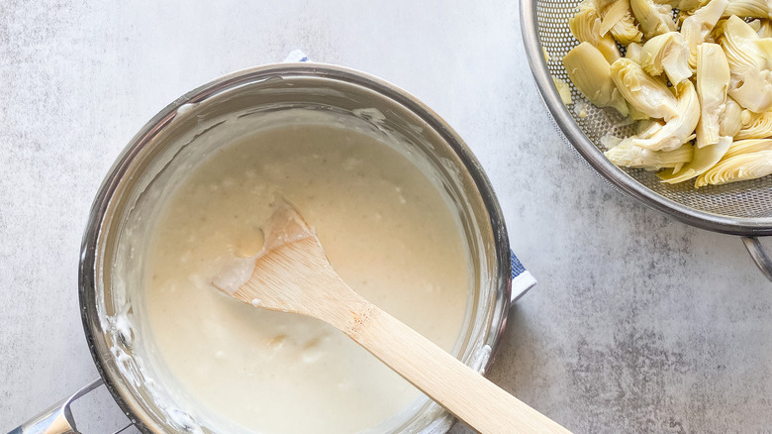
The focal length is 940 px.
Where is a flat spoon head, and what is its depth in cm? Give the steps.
Pixel: (289, 273)
Endpoints: (236, 260), (360, 303)
Size in pixels = √((360 - 236)² + (303 - 260)²) = 131 px
True size ≈ 6.8 cm
Distance = focal length × true size / size in pixels = 940 × 6.8 / 131 = 48.8 cm
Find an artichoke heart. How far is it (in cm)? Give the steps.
Pixel: (711, 91)
Endpoints: (709, 144), (713, 44)
Size in pixels = √((713 - 709)² + (144 - 44)²) = 100 px
True size ≈ 5.4 cm
Distance = focal length × true size / size in pixels = 940 × 5.4 / 100 = 50.8 cm
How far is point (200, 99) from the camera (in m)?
0.46
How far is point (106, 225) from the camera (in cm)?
45.9
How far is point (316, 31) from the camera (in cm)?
53.9
